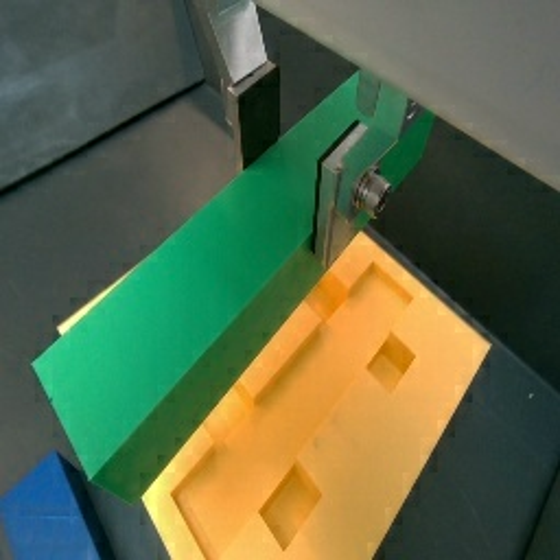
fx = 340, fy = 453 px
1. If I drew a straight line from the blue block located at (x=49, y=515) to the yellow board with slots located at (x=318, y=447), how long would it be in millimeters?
171 millimetres
